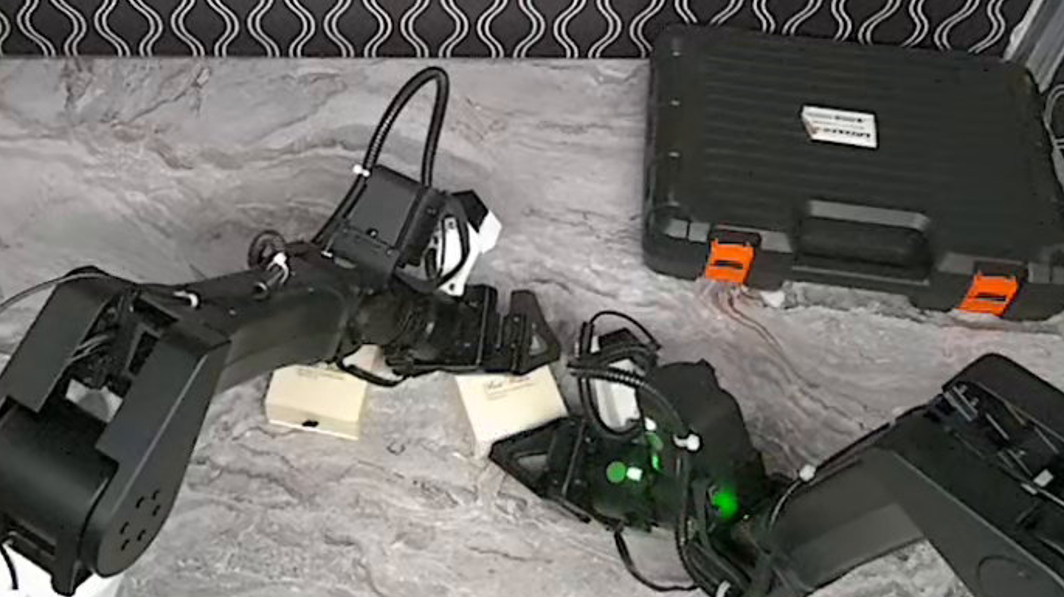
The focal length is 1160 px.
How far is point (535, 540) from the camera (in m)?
0.911
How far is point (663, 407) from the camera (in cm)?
74.2
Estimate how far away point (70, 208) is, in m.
1.120
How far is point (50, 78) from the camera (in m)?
1.223
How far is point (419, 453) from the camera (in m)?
0.955
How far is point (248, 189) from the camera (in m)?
1.123
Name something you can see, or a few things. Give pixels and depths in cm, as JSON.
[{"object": "cream drawer jewelry box", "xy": [300, 396], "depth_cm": 95.5}, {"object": "black plastic tool case", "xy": [771, 162], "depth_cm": 106.5}]
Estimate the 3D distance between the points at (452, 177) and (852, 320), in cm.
39.1
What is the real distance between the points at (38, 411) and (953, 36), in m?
1.060
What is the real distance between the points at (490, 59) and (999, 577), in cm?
83.3
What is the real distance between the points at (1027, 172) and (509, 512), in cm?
57.0
